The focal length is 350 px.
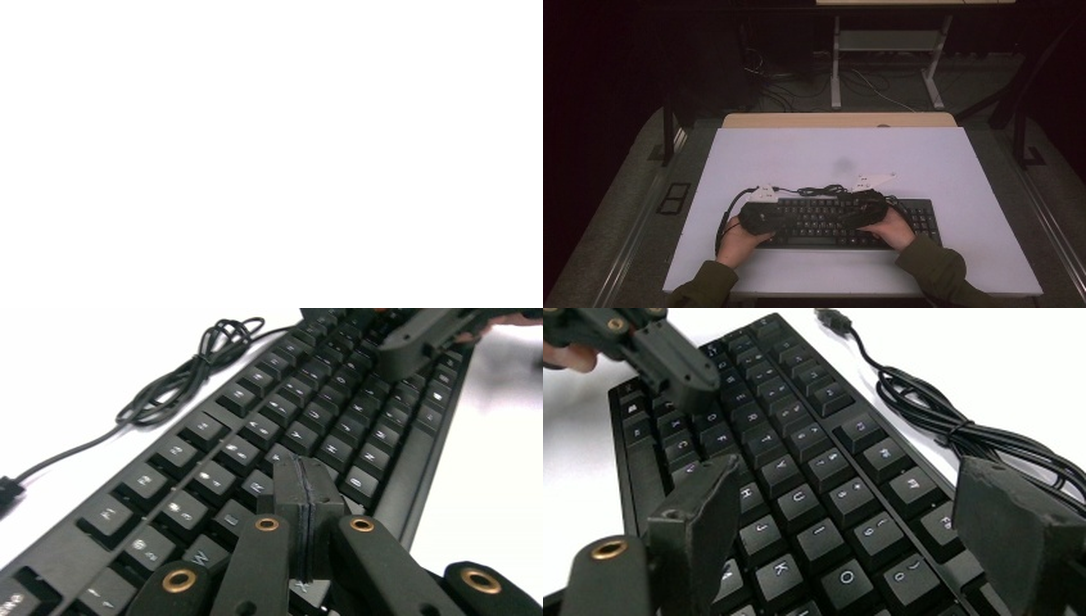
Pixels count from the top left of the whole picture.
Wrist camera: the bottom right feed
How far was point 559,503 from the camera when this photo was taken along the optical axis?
0.19 metres

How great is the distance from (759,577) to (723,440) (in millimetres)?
75

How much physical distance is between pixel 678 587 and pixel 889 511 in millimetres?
86

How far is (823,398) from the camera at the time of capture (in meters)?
0.17

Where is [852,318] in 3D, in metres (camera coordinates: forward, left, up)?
(0.257, -0.028, 0.109)

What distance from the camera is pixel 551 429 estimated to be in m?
0.23

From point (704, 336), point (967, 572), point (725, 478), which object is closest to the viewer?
point (725, 478)

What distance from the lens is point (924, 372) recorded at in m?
0.21

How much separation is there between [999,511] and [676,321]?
12.19 inches

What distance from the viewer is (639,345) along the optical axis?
0.488 ft

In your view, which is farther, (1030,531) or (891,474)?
(891,474)

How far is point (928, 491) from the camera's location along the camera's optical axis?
0.13 metres

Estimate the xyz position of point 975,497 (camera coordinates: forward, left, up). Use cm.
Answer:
(8.4, -3.9, -0.9)

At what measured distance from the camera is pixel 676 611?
67 mm

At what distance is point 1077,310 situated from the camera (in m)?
0.22

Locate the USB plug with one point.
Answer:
[831,316]

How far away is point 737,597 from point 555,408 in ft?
0.74

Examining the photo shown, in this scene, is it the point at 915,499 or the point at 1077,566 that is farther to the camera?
the point at 915,499
